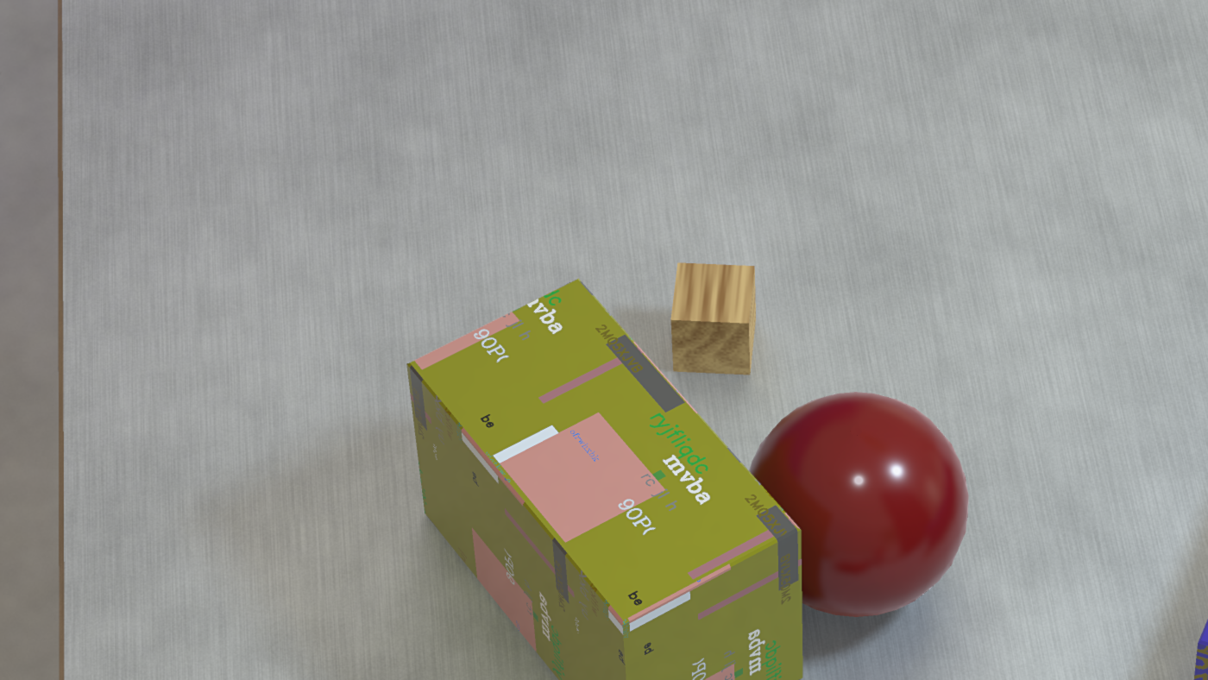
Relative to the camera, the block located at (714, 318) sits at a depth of 1.36 m.
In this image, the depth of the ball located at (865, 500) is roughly 1.26 m.
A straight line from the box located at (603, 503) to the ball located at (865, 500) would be 0.08 m long.
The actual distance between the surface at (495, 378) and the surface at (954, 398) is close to 0.17 m.
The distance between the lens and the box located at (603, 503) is 1.25 m.
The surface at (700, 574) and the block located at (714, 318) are 0.16 m apart.
